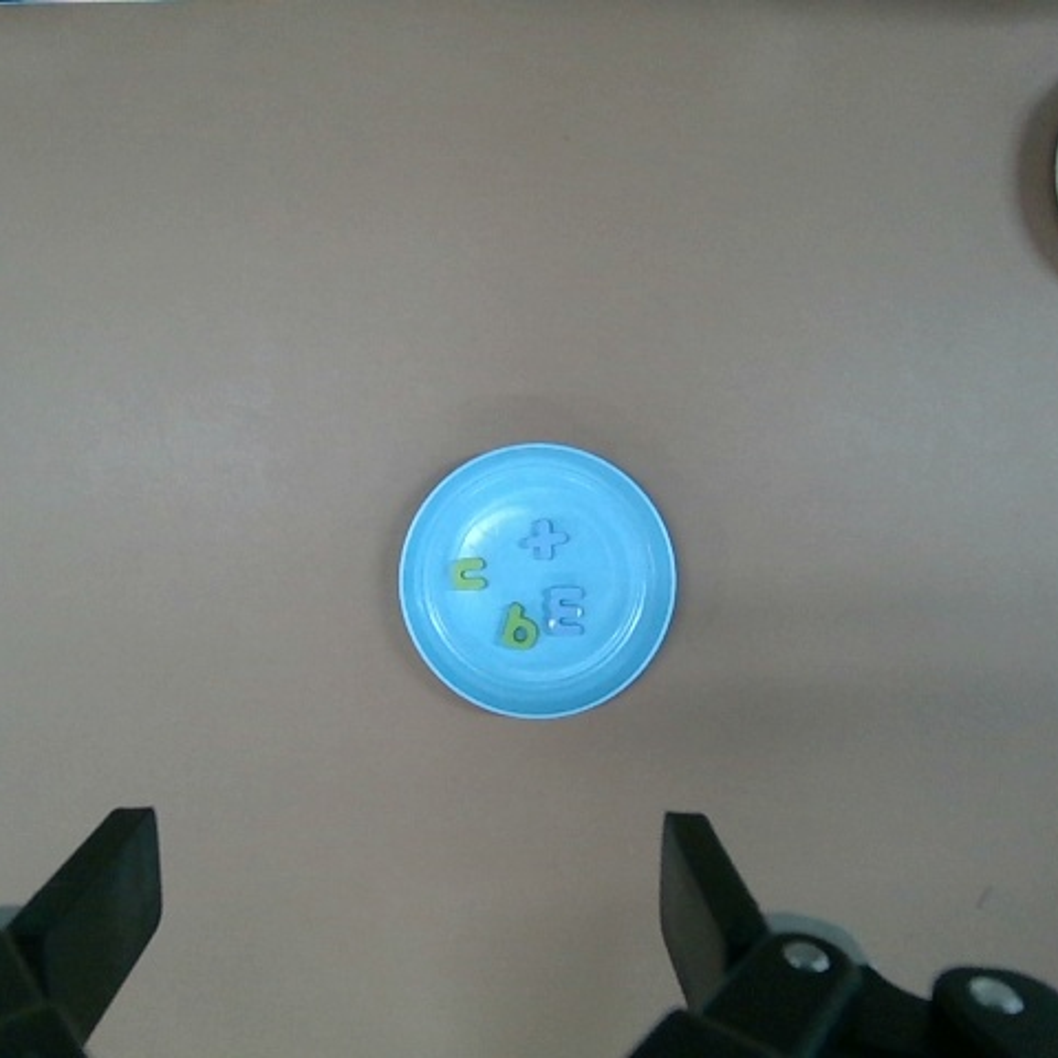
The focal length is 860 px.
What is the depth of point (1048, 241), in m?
0.63
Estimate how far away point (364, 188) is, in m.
0.64
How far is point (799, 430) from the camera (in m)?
0.64
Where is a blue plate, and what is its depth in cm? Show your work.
Pixel: (633, 640)
Edges: (400, 581), (675, 581)
Apparent span = 675 − 400 = 275 px
Actual span ≈ 19.9 cm
Depth = focal length × actual span ÷ apparent span = 860 × 19.9 ÷ 275 = 62.2 cm
